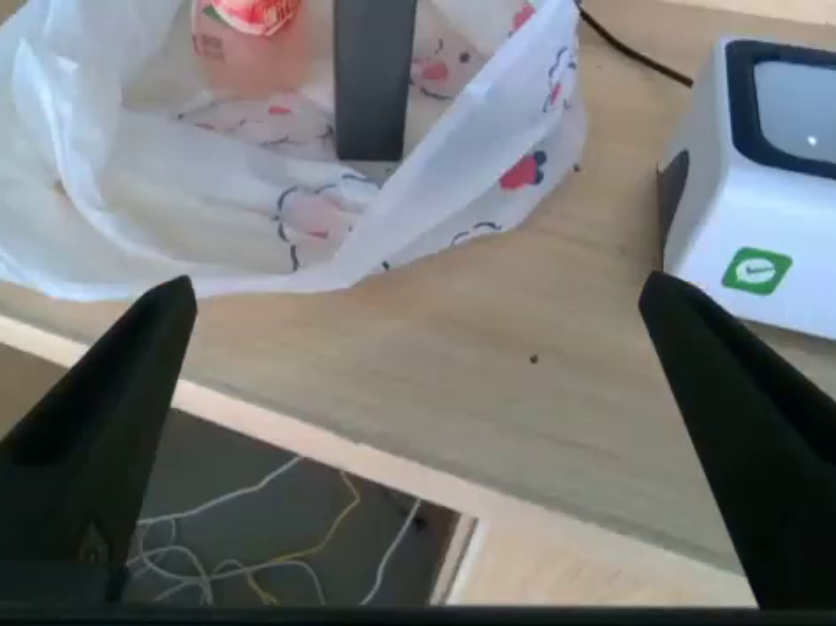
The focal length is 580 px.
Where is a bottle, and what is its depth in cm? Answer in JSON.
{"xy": [250, 32], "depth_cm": 29.6}
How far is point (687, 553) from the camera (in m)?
0.165
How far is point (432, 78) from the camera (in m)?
0.345
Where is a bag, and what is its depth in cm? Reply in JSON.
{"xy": [122, 183], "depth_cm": 22.8}
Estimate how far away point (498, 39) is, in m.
0.338
